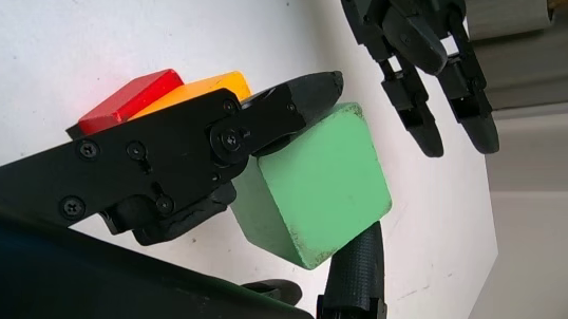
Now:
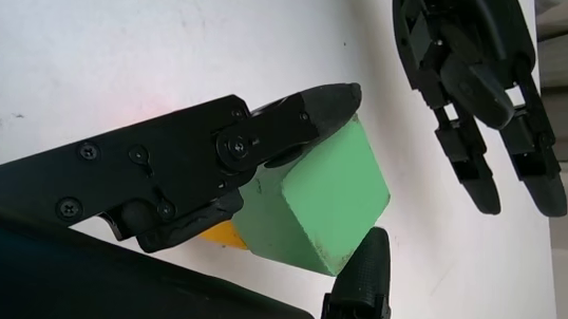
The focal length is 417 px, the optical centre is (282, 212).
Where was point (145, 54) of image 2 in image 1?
[99, 23]
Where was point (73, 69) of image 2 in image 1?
[30, 42]
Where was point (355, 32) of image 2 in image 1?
out of view
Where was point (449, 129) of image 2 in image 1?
[394, 80]
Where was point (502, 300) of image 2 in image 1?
[450, 238]
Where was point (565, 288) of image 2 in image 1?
[503, 223]
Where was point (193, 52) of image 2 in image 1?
[146, 19]
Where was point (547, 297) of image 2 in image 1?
[489, 232]
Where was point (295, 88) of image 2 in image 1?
[246, 50]
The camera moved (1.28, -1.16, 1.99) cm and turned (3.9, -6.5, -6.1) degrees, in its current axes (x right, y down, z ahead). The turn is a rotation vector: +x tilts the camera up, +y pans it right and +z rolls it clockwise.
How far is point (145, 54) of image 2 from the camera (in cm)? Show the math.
Match in image 1: (99, 23)
Lens distortion: small
Without the rotation = (99, 23) rotated by (-3.9, 6.5, 6.1) degrees = (175, 48)
Parallax in x = 175 − 145 = 30 px
Pixels from centre = 175 − 282 = -107 px
Depth = (focal length × move right − pixels from centre × move ahead) / parallax = (417 × 1.28 − (-107) × 1.99) / 30 = (533.76 − (-212.93)) / 30 = 746.69 / 30 = 24.9 cm
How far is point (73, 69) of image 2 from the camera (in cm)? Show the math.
Match in image 1: (30, 42)
Lens distortion: small
Without the rotation = (30, 42) rotated by (-3.9, 6.5, 6.1) degrees = (112, 61)
Parallax in x = 112 − 73 = 39 px
Pixels from centre = 112 − 282 = -170 px
Depth = (focal length × move right − pixels from centre × move ahead) / parallax = (417 × 1.28 − (-170) × 1.99) / 39 = (533.76 − (-338.3)) / 39 = 872.06 / 39 = 22.4 cm
